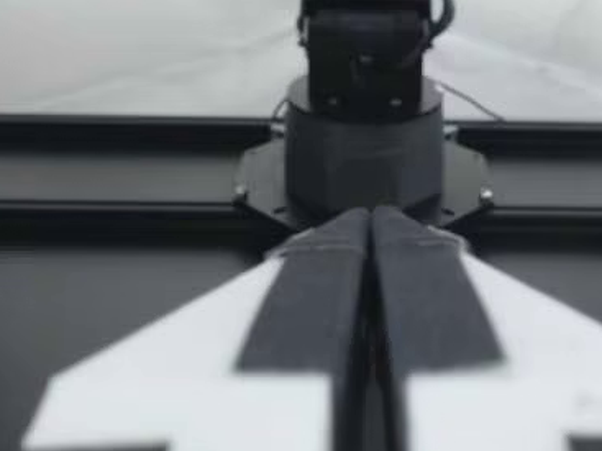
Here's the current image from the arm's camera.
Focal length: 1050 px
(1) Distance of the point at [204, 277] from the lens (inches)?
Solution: About 28.1 in from the camera.
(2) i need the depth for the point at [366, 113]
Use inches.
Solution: Roughly 28.8 in from the viewpoint.
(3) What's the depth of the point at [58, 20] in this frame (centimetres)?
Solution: I'd say 92.8 cm.
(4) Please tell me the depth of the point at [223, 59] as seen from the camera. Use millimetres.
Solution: The camera is 963 mm from the point at [223, 59].
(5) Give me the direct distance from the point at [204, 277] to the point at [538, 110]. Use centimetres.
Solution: Somewhere around 42.6 cm.
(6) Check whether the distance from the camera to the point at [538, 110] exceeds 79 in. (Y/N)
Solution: N
